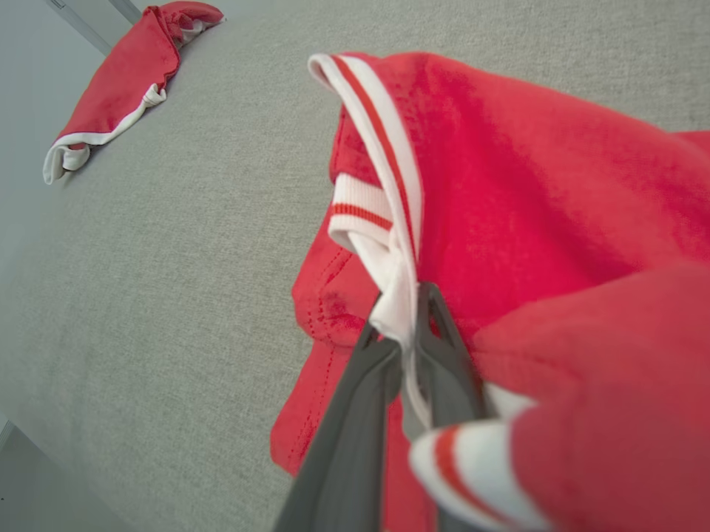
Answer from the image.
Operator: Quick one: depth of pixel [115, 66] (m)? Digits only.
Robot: 0.405
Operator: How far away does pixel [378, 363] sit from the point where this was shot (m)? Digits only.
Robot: 0.076
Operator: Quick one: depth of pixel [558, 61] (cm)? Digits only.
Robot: 16.1
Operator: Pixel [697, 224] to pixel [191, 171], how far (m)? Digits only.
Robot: 0.290
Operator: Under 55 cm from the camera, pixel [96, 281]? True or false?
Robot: True
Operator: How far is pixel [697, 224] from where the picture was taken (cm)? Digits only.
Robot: 9.8
